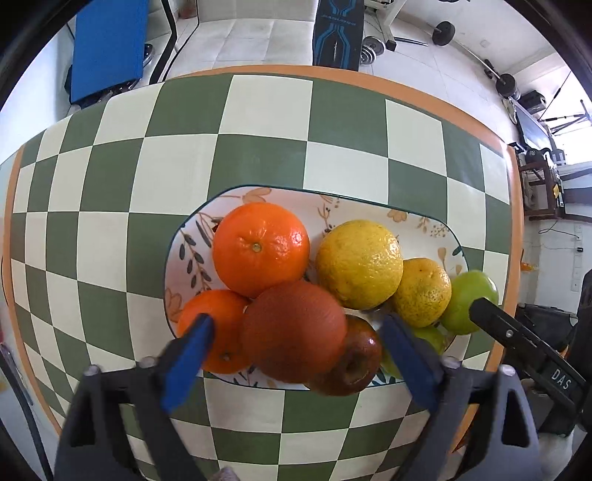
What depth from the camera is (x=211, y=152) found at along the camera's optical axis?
178 millimetres

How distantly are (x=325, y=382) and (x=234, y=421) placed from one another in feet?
0.48

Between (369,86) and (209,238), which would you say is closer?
(209,238)

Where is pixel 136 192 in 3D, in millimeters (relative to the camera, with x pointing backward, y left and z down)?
(-170, 152, -55)

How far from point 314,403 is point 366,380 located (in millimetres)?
101

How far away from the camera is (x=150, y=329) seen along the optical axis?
0.18m

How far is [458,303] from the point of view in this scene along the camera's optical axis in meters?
0.15

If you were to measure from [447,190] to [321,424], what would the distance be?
11.87 inches

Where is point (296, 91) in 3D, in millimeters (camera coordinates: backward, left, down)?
(-184, 1, -157)

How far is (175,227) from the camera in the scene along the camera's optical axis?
0.18 m

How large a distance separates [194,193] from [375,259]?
15.4 centimetres

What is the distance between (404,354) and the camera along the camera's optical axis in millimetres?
88

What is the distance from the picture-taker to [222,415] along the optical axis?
0.19m

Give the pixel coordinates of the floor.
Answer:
[425,62]

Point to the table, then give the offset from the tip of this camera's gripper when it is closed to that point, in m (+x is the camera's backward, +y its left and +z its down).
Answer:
(266, 110), offset (-0.051, 0.028, -0.166)

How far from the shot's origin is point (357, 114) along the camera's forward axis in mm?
192

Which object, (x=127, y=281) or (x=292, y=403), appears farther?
(x=292, y=403)

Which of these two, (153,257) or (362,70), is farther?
(362,70)

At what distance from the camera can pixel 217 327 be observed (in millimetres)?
125
